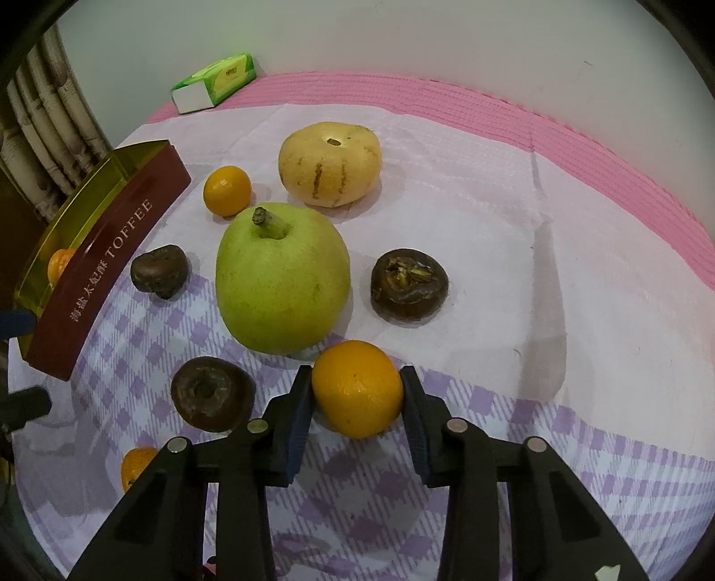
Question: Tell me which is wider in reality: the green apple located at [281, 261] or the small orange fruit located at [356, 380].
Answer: the green apple

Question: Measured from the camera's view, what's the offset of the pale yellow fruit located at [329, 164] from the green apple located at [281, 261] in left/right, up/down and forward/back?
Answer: 1.0 centimetres right, 6.2 centimetres up, 4.8 centimetres forward

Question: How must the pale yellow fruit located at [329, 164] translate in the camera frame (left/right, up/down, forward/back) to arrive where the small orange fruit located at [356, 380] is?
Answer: 1.5 centimetres right, 10.4 centimetres down, 4.0 centimetres back

